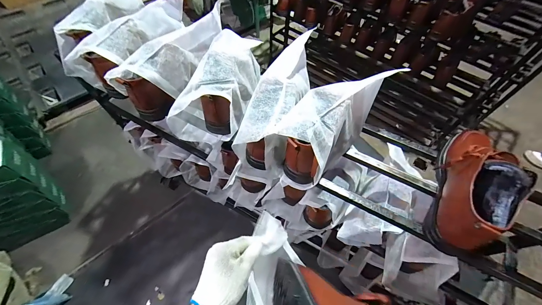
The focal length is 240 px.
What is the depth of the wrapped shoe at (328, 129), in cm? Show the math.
Edges: (406, 68), (292, 187)
True size across the line of sight ≈ 36.4 cm
Apparent size = √((406 - 292)² + (187 - 68)²) = 165 px
Distance = focal length · true size / apparent size = 240 · 36.4 / 165 = 52.9 cm
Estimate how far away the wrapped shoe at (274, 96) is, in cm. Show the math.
Edges: (308, 30), (254, 181)
True size across the line of sight ≈ 37.5 cm
Apparent size = √((308 - 254)² + (181 - 30)²) = 160 px
Distance = focal length · true size / apparent size = 240 · 37.5 / 160 = 56.2 cm
